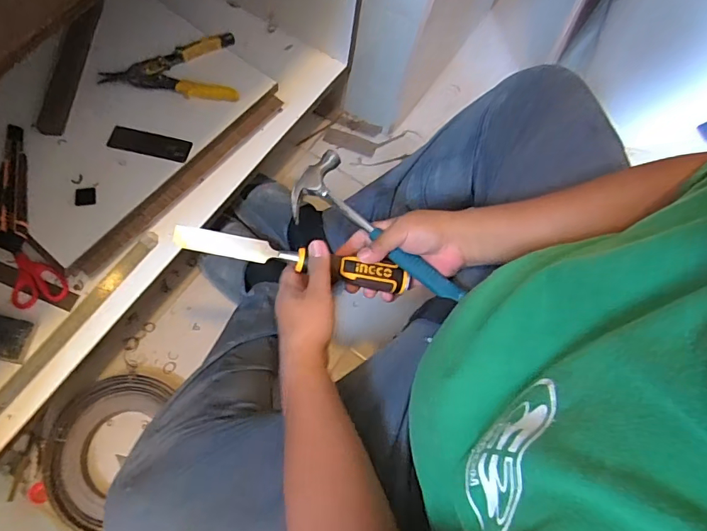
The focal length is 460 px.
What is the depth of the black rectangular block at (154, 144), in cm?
75.6
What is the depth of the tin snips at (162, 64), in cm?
80.7
